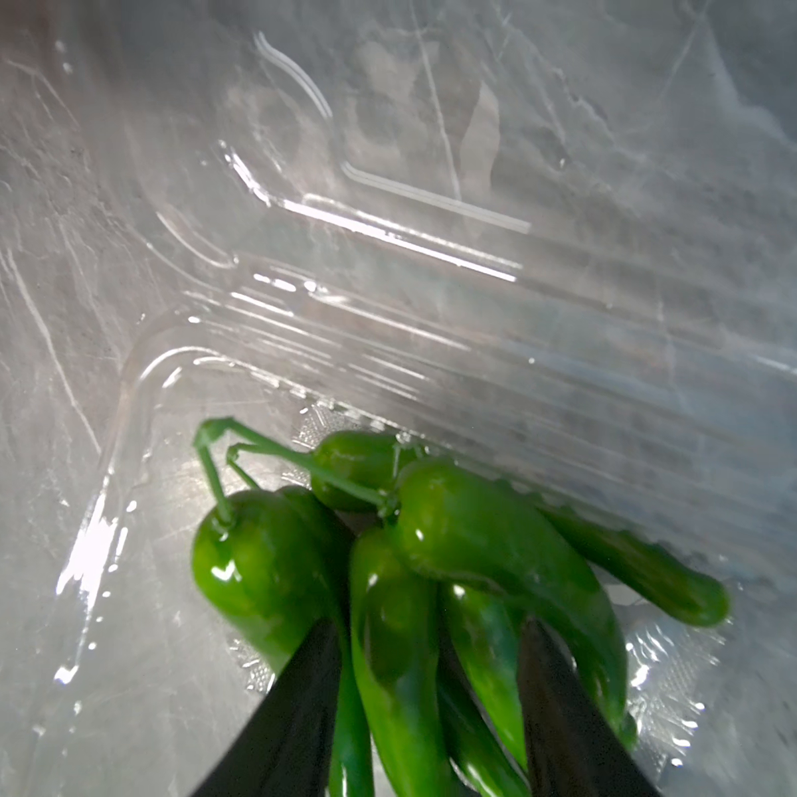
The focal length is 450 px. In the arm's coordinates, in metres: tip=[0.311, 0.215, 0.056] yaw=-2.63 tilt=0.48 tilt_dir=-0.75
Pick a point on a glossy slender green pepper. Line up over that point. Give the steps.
Glossy slender green pepper: pixel (393, 596)
Where the gripper would land: (433, 630)
Error right in the image ≈ -0.009 m
Error up in the image ≈ 0.008 m
Image right, in the arm's axes = (cos(yaw), sin(yaw)) = (cos(-2.63), sin(-2.63)) = (-0.872, -0.490)
Image up, in the arm's axes = (-sin(yaw), cos(yaw)) = (0.490, -0.872)
Move = error right × image right + error up × image up = -0.009 × (-0.872, -0.490) + 0.008 × (0.490, -0.872) = (0.012, -0.003) m
Goal = tip + move = (0.311, 0.215) + (0.012, -0.003) = (0.323, 0.212) m
Distance to move = √(0.012² + (-0.003)²) = 0.012 m
Lined up before moving (within 0.02 m)? 0.012 < 0.02, so yes
